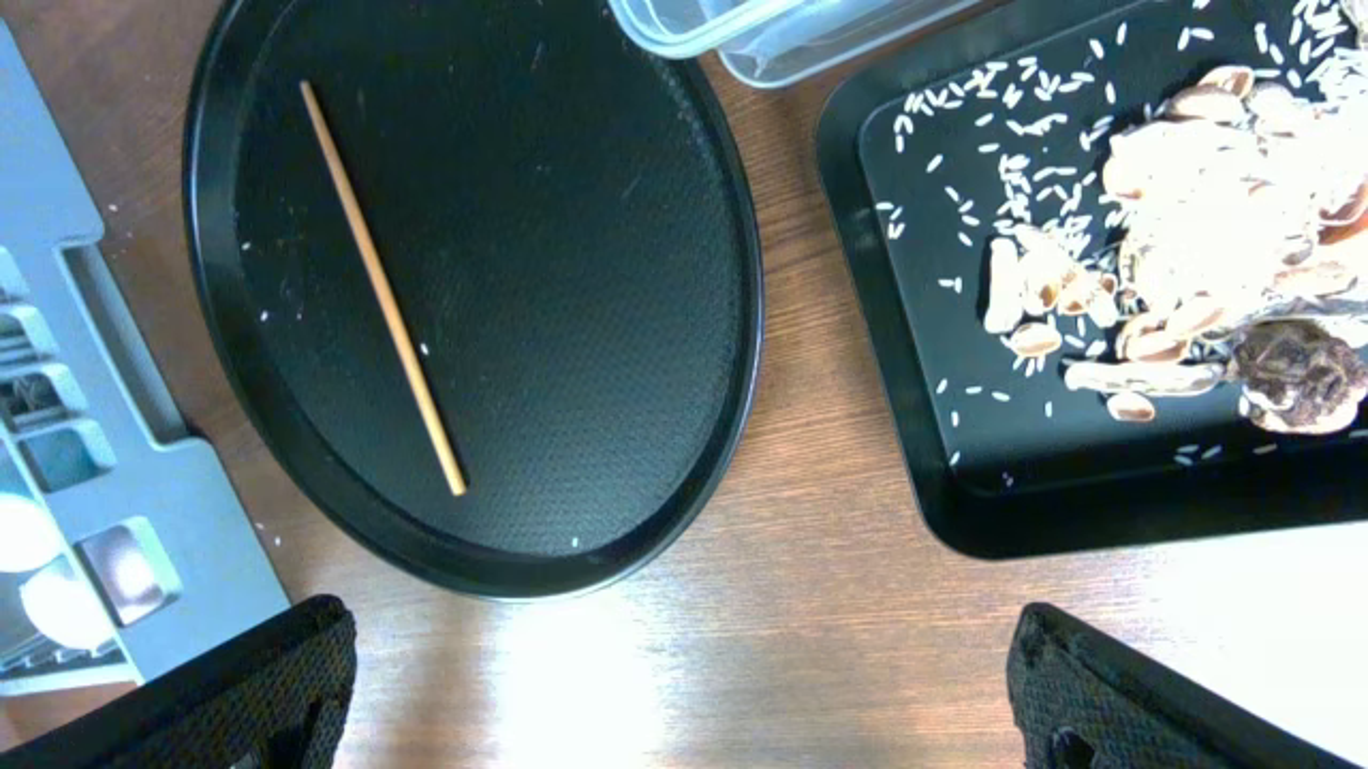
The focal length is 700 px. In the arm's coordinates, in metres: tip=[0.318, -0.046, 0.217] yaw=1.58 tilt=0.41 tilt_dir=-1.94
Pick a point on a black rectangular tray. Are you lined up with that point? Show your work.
Black rectangular tray: at (1065, 481)
Going straight down, the gripper lands at: (868, 346)
Gap right in the image ≈ 0.079 m
Gap up in the image ≈ -0.056 m
Image right, in the arm's axes = (cos(yaw), sin(yaw)) = (cos(1.58), sin(1.58)) = (-0.009, 1.000)
Image up, in the arm's axes = (-sin(yaw), cos(yaw)) = (-1.000, -0.009)
Move = gap right × image right + gap up × image up = 0.079 × (-0.009, 1.000) + (-0.056) × (-1.000, -0.009) = (0.055, 0.080) m
Target = tip + move = (0.318, -0.046) + (0.055, 0.080) = (0.373, 0.034) m
Distance to move = √(0.055² + 0.080²) = 0.097 m
Lined up (within 0.02 m)? 0.097 ≥ 0.02, so no
